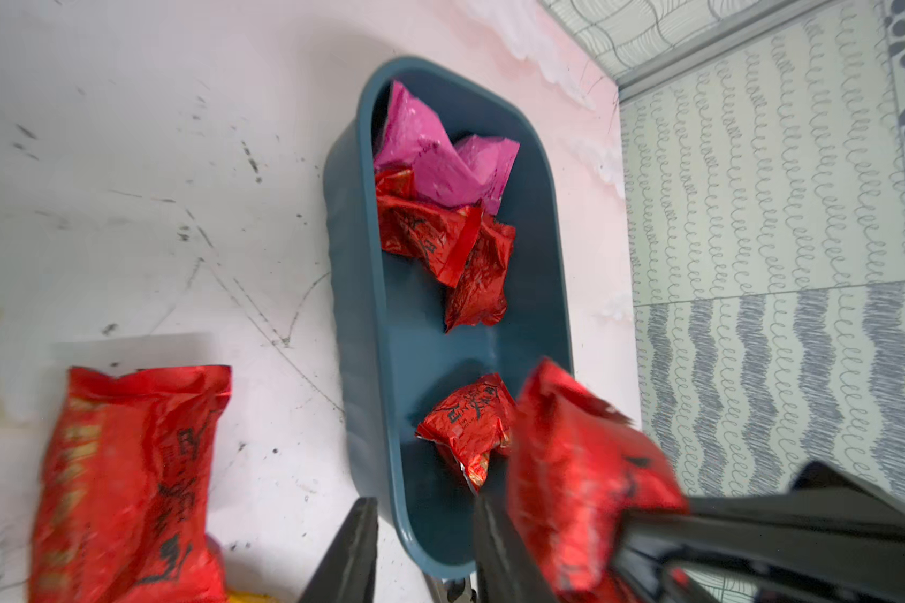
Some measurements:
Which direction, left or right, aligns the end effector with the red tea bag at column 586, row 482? right
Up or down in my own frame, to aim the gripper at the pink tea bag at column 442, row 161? Up.
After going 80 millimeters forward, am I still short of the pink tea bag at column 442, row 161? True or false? True.
